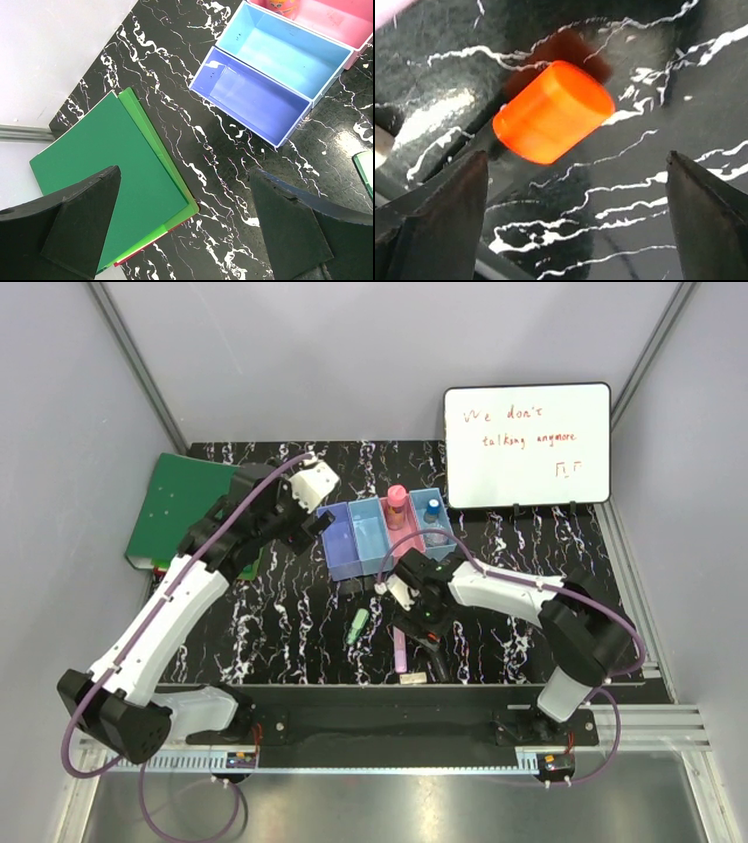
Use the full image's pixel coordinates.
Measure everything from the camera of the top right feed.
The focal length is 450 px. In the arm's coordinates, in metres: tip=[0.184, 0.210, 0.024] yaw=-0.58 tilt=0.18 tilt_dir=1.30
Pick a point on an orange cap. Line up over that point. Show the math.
Orange cap: at (552, 112)
Going straight down, the gripper lands at: (576, 125)
Offset right in the picture ≈ -0.006 m
Offset up in the picture ≈ 0.024 m
Picture right, in the arm's axes = (cos(yaw), sin(yaw)) = (cos(-0.58), sin(-0.58)) = (0.836, -0.548)
Picture up, in the arm's axes = (-sin(yaw), cos(yaw)) = (0.548, 0.836)
Move = offset right · picture right + offset up · picture up = -0.006 · (0.836, -0.548) + 0.024 · (0.548, 0.836) = (0.008, 0.023) m
Target = tip + move = (0.184, 0.210) + (0.008, 0.023) = (0.192, 0.233) m
Distance to move = √(0.008² + 0.023²) = 0.024 m
Lined up to begin with (within 0.02 m)? 0.024 ≥ 0.02, so no
